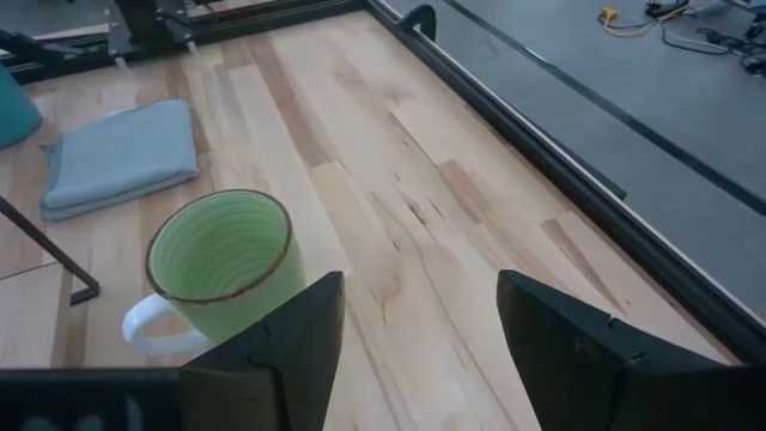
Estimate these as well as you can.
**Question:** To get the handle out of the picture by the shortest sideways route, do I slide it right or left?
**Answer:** left

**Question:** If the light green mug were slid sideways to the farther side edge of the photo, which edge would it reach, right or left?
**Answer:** right

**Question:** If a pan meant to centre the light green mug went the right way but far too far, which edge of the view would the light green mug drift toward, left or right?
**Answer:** right

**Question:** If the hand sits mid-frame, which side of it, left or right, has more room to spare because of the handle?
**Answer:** right

